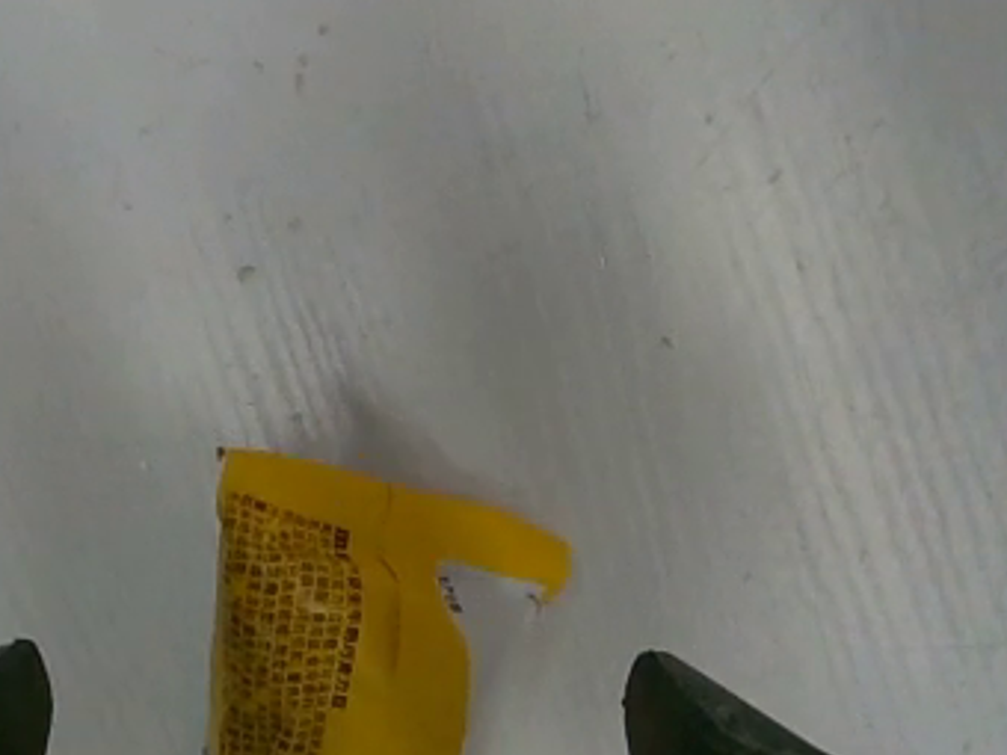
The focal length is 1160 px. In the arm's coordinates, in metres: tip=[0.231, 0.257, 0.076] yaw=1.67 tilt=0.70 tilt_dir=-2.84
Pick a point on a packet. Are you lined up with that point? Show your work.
Packet: pixel (371, 596)
Where the gripper would land, going straight down: (364, 632)
Gap right in the image ≈ 0.000 m
Gap up in the image ≈ 0.005 m
Image right, in the arm's axes = (cos(yaw), sin(yaw)) = (cos(1.67), sin(1.67)) = (-0.099, 0.995)
Image up, in the arm's axes = (-sin(yaw), cos(yaw)) = (-0.995, -0.099)
Move = gap right × image right + gap up × image up = 0.000 × (-0.099, 0.995) + 0.005 × (-0.995, -0.099) = (-0.005, 0.000) m
Target = tip + move = (0.231, 0.257) + (-0.005, 0.000) = (0.226, 0.257) m
Length of the move = √((-0.005)² + 0.000²) = 0.005 m
Lined up (within 0.02 m)? 0.005 < 0.02, so yes
